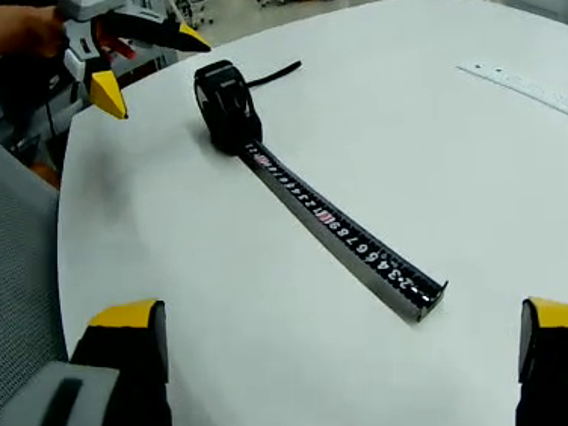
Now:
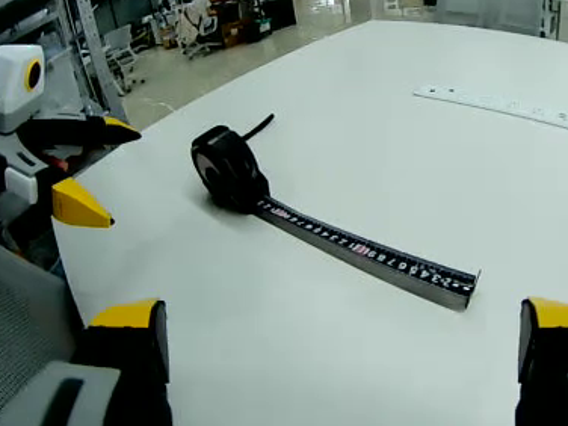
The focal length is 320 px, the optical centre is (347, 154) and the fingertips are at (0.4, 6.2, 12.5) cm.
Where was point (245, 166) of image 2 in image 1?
[235, 104]
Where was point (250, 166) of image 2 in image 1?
[241, 105]
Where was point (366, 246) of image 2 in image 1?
[332, 215]
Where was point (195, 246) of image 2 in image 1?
[173, 176]
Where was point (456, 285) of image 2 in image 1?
[415, 290]
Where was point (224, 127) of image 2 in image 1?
[227, 62]
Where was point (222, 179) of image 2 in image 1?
[213, 112]
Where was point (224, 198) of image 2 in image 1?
[215, 134]
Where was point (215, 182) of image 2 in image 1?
[208, 115]
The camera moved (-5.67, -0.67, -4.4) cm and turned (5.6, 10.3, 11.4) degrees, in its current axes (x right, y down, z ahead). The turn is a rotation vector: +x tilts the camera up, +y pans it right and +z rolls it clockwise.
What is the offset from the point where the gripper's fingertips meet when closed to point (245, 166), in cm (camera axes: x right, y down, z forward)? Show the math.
Match in image 1: (235, 104)
Lens distortion: small
Corrected for the turn = (235, 104) rotated by (-5.6, -10.3, -11.4) degrees = (161, 163)
Shift in x = 161 - 245 = -84 px
Pixels from centre = 161 - 347 = -186 px
Depth = (focal length × move right - pixels from centre × move ahead) / shift = (320 × (-5.67) - (-186) × (-4.4)) / (-84) = (-1814.4 - 818.4) / (-84) = -2632.8 / (-84) = 31.3 cm
Right of the camera ≈ -10.4 cm
Down from the camera ≈ 1.3 cm
Offset = (right, down, depth) - fingertips = (-10.4, 1.3, 31.3) - (0.4, 6.2, 12.5) = (-10.8, -4.9, 18.8) cm
Between the fingers? no
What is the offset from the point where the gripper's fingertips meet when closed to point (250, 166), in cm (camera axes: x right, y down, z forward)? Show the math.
Match in image 1: (241, 105)
Lens distortion: small
Corrected for the turn = (241, 105) rotated by (-5.6, -10.3, -11.4) degrees = (168, 163)
Shift in x = 168 - 250 = -82 px
Pixels from centre = 168 - 347 = -179 px
Depth = (focal length × move right - pixels from centre × move ahead) / shift = (320 × (-5.67) - (-179) × (-4.4)) / (-82) = (-1814.4 - 787.6) / (-82) = -2602 / (-82) = 31.7 cm
Right of the camera ≈ -10.0 cm
Down from the camera ≈ 1.3 cm
Offset = (right, down, depth) - fingertips = (-10.0, 1.3, 31.7) - (0.4, 6.2, 12.5) = (-10.4, -4.9, 19.2) cm
Between the fingers? no
